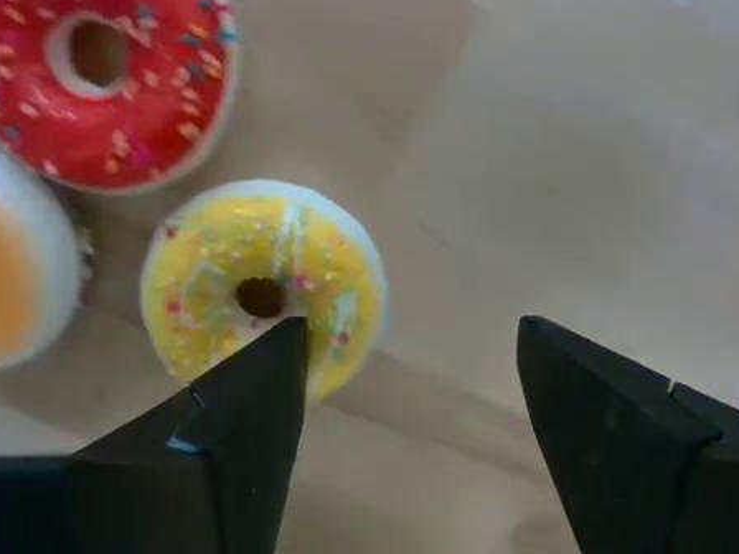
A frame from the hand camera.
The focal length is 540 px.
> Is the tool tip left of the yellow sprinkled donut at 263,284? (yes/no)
no
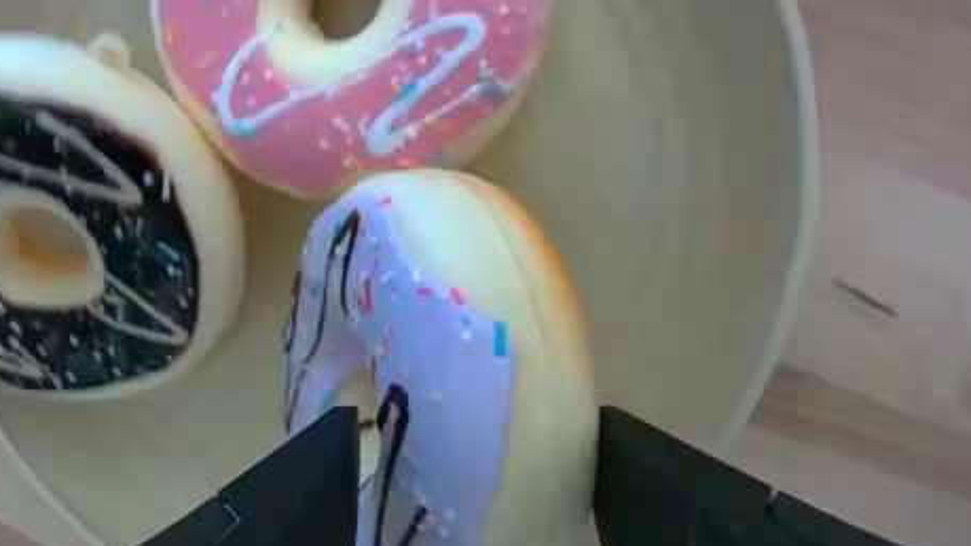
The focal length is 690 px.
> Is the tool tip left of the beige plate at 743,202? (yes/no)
yes
